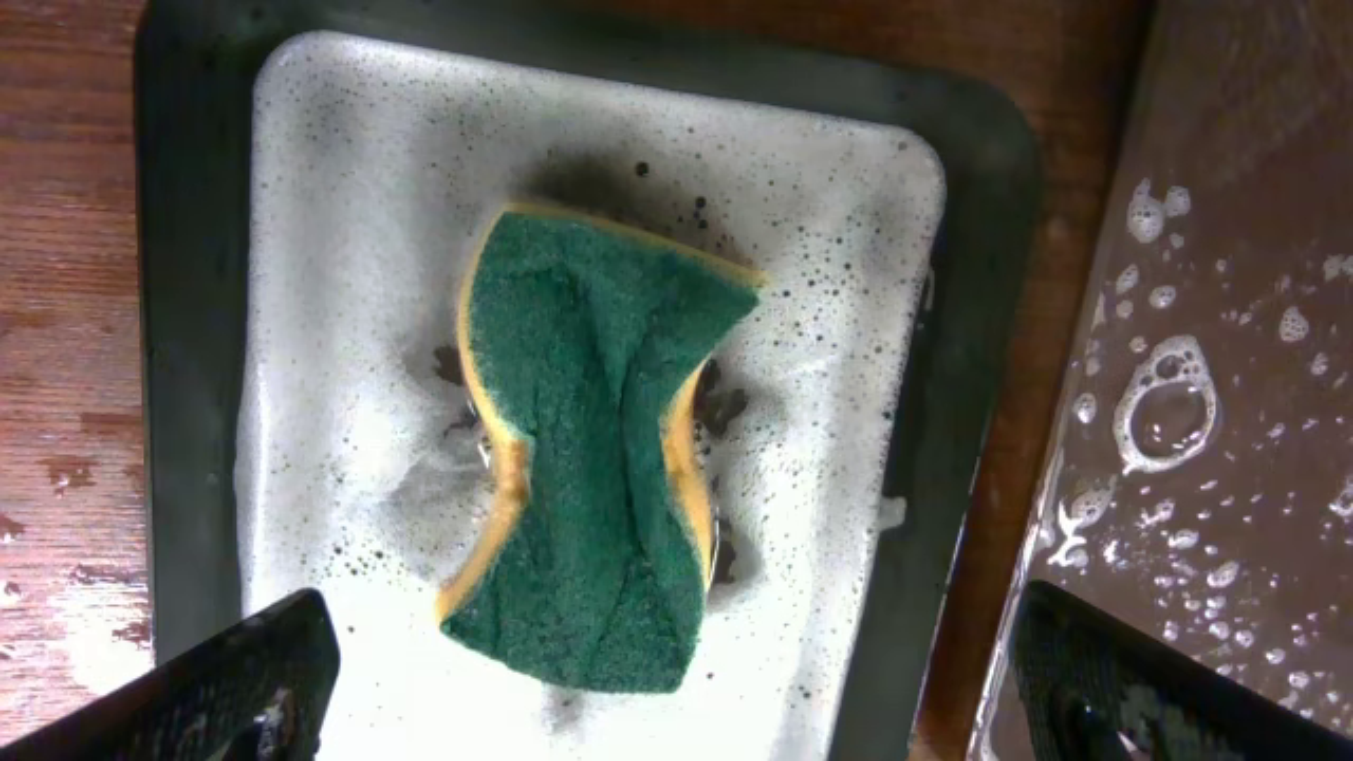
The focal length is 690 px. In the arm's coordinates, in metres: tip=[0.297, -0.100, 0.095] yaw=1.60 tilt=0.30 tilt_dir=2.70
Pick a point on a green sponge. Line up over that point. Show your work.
Green sponge: at (599, 455)
Going straight down, the gripper lands at: (636, 468)
Error right in the picture ~ -0.008 m
Error up in the picture ~ 0.003 m
Picture right, in the arm's axes = (cos(yaw), sin(yaw)) = (cos(1.60), sin(1.60)) = (-0.029, 1.000)
Picture up, in the arm's axes = (-sin(yaw), cos(yaw)) = (-1.000, -0.029)
Move = error right * picture right + error up * picture up = -0.008 * (-0.029, 1.000) + 0.003 * (-1.000, -0.029) = (-0.003, -0.008) m
New position = tip + move = (0.297, -0.100) + (-0.003, -0.008) = (0.294, -0.108) m
Length of the move = sqrt((-0.003)**2 + (-0.008)**2) = 0.009 m
Lined up before moving (within 0.02 m)? 0.009 < 0.02, so yes
